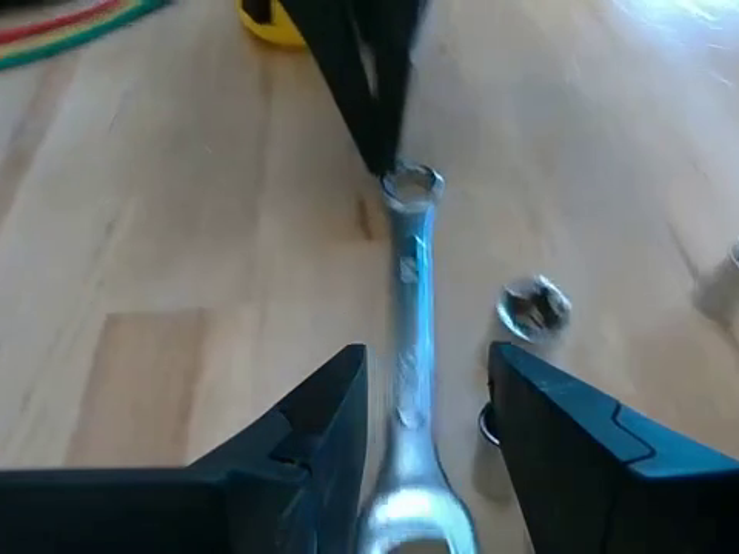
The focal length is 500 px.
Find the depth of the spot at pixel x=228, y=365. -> From the viewpoint of this photo, the spot at pixel x=228, y=365 is 5.3 in away.
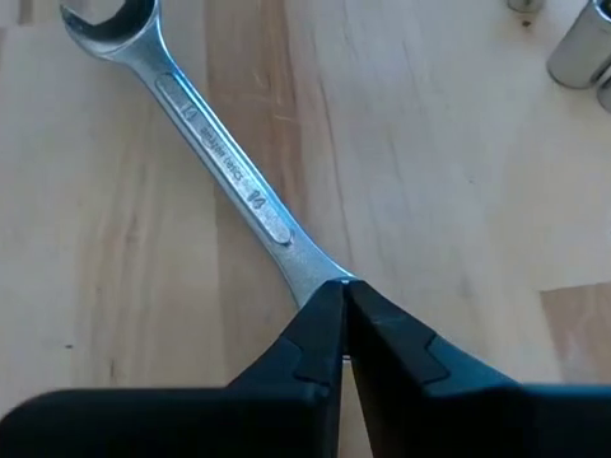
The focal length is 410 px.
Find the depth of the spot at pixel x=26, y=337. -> From the viewpoint of this photo, the spot at pixel x=26, y=337 is 4.6 in away.
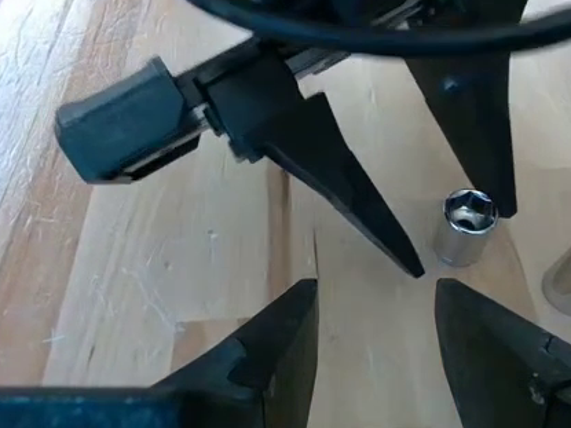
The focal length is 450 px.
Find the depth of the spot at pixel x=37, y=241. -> From the viewpoint of this photo, the spot at pixel x=37, y=241 is 7.7 in away.
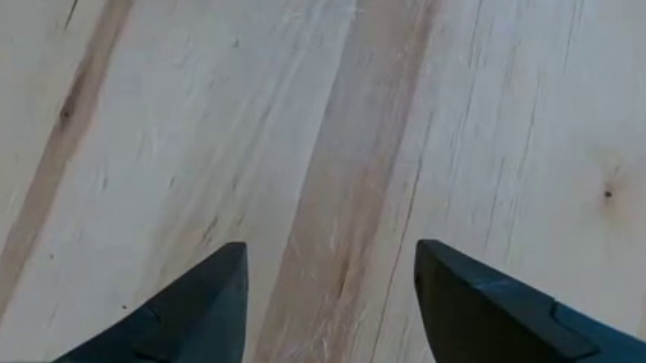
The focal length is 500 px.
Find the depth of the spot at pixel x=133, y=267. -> From the viewpoint of this photo, the spot at pixel x=133, y=267 is 6.2 in away.
